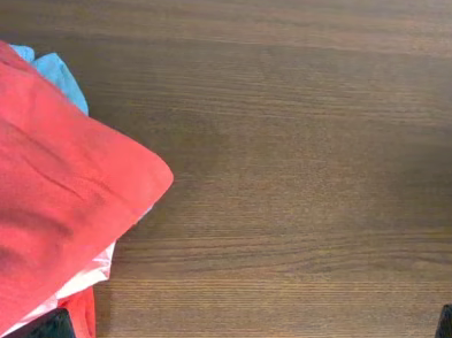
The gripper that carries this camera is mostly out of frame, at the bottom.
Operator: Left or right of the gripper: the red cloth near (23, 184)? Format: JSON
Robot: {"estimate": "left"}
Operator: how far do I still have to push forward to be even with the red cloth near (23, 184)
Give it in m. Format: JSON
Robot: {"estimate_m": 0.140}
